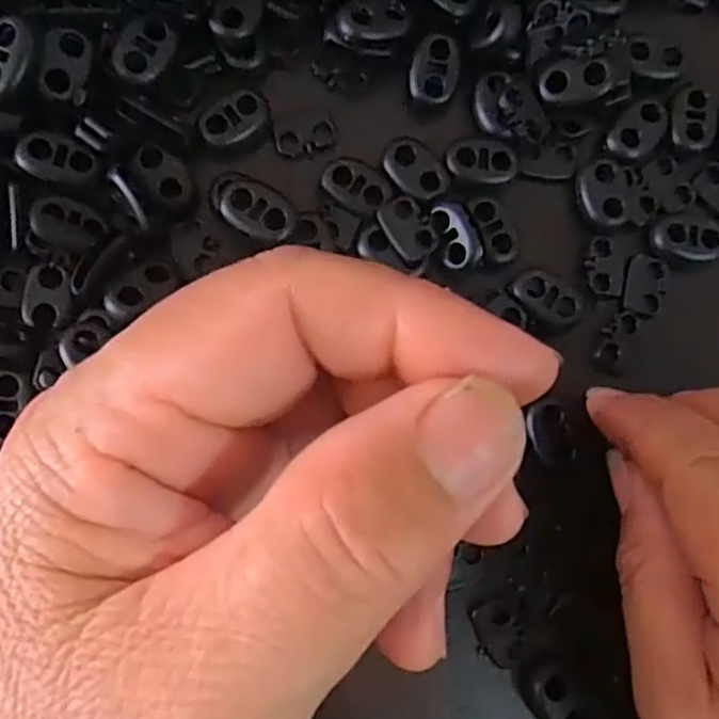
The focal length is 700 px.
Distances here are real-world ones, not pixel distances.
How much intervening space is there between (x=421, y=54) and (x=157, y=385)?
14.7 cm

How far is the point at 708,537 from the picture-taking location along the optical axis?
0.14 metres

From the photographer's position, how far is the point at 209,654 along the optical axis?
0.08 meters

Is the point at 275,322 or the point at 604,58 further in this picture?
the point at 604,58

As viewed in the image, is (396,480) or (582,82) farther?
(582,82)

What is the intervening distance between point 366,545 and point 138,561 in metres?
0.03

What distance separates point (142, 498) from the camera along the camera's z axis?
0.09m

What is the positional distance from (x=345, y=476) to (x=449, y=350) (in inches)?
0.94

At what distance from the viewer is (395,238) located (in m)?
0.19

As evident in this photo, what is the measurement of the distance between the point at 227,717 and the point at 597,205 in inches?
6.70

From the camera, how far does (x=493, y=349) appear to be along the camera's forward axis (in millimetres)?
100

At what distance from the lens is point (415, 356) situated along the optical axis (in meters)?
0.10

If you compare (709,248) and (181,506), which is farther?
(709,248)

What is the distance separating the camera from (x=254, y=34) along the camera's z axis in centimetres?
19.7

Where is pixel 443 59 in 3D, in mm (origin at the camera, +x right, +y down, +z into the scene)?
(24, -86, 200)

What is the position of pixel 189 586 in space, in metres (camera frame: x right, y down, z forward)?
(-0.022, 0.029, 0.089)

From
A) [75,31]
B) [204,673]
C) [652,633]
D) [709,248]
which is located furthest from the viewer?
[709,248]

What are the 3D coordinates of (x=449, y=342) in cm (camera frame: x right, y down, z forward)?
(1.3, -0.2, 9.9)

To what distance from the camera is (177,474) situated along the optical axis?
3.79 inches

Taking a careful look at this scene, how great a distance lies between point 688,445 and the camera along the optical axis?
0.15 metres

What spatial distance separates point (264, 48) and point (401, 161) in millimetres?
51

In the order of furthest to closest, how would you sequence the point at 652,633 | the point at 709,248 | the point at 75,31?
the point at 709,248
the point at 75,31
the point at 652,633

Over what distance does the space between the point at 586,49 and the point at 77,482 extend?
17.8 cm
